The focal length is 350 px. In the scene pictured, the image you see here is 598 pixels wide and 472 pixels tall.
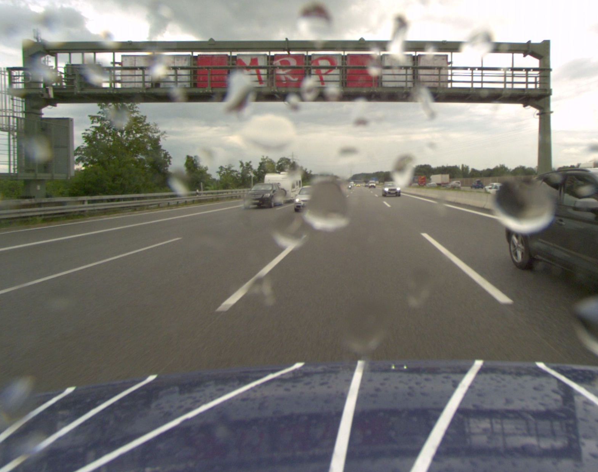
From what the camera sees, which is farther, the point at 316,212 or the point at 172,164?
the point at 172,164

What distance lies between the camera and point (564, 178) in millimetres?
55719

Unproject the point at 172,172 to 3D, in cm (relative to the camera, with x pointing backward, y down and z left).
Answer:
(-5585, -984, 1817)

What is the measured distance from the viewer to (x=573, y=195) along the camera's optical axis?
5961 millimetres

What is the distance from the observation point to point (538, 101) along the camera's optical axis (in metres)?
14.1

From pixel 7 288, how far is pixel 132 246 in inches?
152

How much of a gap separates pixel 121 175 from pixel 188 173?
1051 inches

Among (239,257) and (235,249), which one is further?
(235,249)

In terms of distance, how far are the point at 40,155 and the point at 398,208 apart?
18.0m

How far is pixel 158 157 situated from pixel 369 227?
49.3 m

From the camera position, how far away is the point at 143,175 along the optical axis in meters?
46.4

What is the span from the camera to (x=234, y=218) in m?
18.6

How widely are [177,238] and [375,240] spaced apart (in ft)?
21.1

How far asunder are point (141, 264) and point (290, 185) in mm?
21768

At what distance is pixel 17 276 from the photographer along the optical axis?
8179 mm

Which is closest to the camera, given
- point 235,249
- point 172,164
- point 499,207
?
point 499,207

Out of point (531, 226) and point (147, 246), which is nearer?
point (531, 226)

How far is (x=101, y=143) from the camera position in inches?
1748

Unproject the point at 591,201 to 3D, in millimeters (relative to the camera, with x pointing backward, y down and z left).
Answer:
(-5712, -592, -5581)

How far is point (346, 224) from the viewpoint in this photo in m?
13.7

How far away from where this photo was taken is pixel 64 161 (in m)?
20.0

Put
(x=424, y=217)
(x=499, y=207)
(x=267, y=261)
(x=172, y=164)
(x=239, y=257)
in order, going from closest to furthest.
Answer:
1. (x=499, y=207)
2. (x=267, y=261)
3. (x=239, y=257)
4. (x=424, y=217)
5. (x=172, y=164)

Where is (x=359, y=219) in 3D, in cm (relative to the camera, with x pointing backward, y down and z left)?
(-1551, -74, -286)
